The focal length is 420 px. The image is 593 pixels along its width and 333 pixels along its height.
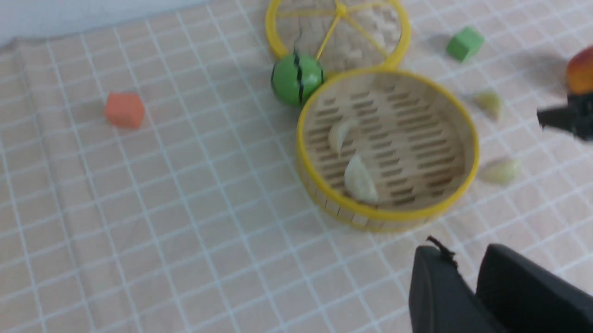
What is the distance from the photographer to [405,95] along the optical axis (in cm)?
57.1

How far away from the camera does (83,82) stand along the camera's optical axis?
0.602m

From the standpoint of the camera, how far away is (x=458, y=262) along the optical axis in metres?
0.514

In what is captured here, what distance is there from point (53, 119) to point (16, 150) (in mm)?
61

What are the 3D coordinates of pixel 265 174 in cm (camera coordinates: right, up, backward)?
(-4.5, -0.3, -55.3)

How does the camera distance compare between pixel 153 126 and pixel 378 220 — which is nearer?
pixel 378 220

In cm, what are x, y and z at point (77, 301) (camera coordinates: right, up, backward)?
(-25.2, -14.8, -47.7)

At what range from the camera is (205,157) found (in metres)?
0.560

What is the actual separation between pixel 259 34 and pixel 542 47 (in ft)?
1.466

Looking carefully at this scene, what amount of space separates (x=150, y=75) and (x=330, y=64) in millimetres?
261

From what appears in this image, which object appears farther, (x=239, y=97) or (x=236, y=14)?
(x=236, y=14)

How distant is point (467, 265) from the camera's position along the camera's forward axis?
513 millimetres

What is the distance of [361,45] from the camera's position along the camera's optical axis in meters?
0.617

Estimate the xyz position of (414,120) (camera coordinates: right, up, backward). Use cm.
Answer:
(15.5, 6.9, -56.2)

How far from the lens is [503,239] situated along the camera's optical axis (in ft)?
1.735

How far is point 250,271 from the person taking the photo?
1.638 ft

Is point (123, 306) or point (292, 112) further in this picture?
point (292, 112)

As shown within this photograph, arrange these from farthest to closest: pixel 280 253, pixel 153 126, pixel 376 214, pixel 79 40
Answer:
pixel 79 40 > pixel 153 126 > pixel 280 253 > pixel 376 214

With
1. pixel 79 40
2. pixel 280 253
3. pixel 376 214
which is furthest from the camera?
pixel 79 40

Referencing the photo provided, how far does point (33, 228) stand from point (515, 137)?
25.39 inches

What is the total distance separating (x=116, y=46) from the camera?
2.070 feet

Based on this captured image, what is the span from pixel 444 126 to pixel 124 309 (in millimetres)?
450

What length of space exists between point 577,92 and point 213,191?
53.2 centimetres
